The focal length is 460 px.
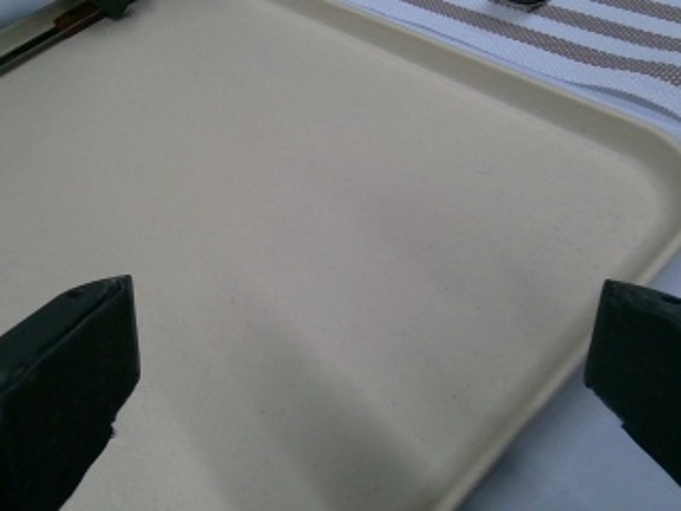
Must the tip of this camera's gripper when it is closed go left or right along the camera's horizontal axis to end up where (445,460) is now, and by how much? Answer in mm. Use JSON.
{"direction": "right", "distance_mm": 26}

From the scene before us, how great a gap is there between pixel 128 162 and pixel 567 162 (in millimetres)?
189

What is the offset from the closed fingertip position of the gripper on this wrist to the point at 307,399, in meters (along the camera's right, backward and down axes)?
(-0.013, -0.028, 0.037)

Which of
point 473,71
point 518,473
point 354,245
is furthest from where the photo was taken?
point 473,71

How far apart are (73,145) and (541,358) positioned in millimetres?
232

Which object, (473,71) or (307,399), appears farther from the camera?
(473,71)

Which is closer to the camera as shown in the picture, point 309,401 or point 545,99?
point 309,401

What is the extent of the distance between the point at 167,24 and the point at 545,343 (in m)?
0.280

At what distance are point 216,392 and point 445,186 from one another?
11.0 centimetres

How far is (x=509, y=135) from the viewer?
0.186 meters

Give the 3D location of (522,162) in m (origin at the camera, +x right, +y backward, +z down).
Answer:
(0.068, -0.178, -0.035)

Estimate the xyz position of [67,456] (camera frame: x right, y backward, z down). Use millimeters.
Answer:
(-38, -62, 28)

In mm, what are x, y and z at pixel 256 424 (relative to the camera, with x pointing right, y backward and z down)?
(-26, -139, 51)

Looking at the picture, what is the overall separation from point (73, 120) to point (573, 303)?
0.252 meters

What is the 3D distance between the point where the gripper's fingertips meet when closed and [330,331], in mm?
43

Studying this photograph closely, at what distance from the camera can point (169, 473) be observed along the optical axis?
0.134 meters

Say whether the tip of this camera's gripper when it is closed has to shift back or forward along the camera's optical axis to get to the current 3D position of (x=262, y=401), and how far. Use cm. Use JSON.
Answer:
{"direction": "forward", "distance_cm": 2.9}

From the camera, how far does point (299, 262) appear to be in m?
0.168

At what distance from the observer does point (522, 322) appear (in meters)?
0.144

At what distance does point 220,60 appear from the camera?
9.83 inches

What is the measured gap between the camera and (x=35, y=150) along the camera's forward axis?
0.762ft

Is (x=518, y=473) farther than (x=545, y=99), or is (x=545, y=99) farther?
(x=545, y=99)

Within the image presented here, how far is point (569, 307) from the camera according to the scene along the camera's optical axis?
0.144 m

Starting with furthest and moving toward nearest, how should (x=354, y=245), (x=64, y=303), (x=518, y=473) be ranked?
(x=354, y=245), (x=518, y=473), (x=64, y=303)

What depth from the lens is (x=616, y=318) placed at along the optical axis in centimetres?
8.3

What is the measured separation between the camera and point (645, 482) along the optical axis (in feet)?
0.392

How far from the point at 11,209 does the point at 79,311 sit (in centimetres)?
18.6
